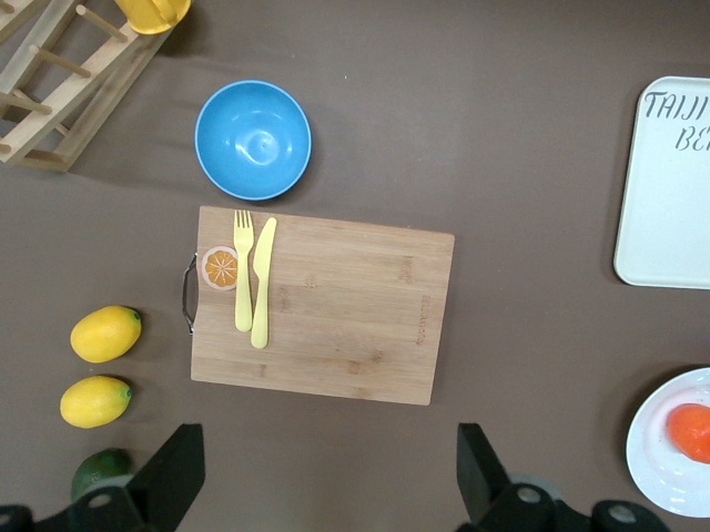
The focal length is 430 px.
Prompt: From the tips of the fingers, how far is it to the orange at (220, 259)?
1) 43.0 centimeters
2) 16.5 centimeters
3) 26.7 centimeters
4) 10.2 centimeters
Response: 1

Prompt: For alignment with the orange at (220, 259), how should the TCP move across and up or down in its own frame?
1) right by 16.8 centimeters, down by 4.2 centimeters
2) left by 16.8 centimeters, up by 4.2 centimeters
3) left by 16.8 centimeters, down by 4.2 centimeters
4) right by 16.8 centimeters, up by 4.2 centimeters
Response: 2

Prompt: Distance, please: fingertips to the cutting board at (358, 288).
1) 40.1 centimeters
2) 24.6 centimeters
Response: 1

